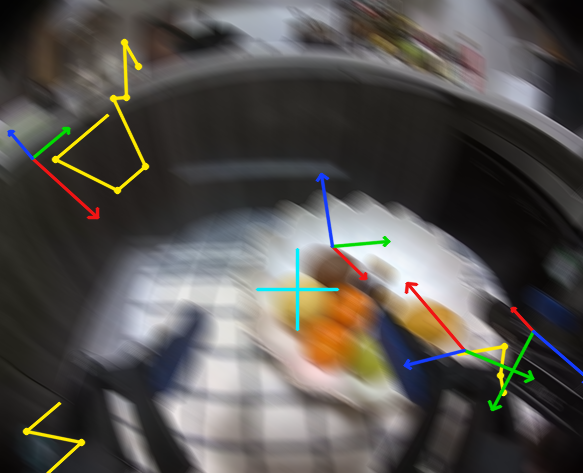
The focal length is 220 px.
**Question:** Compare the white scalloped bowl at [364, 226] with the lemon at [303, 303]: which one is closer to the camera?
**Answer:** lemon

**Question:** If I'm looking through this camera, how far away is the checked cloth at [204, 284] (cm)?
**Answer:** 29.5

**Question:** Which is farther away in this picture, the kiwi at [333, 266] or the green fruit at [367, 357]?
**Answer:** kiwi

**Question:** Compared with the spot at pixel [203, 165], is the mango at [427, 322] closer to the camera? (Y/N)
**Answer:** Y.

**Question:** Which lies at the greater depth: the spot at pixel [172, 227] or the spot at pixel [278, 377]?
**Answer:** spot at pixel [172, 227]

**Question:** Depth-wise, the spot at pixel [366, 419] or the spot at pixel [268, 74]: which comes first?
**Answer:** spot at pixel [366, 419]

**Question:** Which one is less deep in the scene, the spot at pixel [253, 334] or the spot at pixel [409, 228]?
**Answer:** spot at pixel [253, 334]

